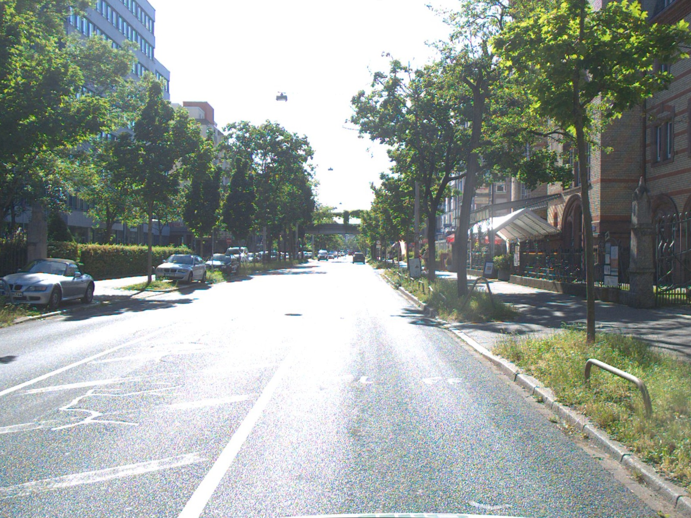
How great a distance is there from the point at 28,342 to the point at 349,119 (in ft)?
61.3

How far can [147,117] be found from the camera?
30050 mm

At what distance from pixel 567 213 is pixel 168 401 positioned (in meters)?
32.1

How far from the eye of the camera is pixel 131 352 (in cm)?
1083

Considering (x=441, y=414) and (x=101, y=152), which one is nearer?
(x=441, y=414)

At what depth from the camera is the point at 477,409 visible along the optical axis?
7060 mm

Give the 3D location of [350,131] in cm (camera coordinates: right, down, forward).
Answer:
(23, -532, 3061)

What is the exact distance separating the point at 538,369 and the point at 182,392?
436 cm

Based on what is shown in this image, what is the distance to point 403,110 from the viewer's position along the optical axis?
95.9ft

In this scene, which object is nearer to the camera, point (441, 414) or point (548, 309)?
point (441, 414)

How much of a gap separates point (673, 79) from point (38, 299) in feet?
53.4

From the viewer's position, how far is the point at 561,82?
10.1 metres

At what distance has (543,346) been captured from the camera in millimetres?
9728

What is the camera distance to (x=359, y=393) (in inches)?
306

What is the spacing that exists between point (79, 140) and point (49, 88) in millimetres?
1476

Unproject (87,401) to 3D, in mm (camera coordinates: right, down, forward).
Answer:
(-2617, 1378, 7226)

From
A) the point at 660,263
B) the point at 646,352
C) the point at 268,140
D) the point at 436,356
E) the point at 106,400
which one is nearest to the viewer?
the point at 106,400

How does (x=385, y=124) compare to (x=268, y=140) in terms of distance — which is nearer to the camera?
(x=385, y=124)

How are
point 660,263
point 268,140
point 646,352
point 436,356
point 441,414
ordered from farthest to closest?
point 268,140 → point 660,263 → point 436,356 → point 646,352 → point 441,414

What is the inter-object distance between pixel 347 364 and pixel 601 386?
13.1 ft

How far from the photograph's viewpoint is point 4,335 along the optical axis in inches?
557

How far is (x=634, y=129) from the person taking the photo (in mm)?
30968

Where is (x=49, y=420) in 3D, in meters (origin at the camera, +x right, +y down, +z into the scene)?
(-2.64, 1.38, 6.37)
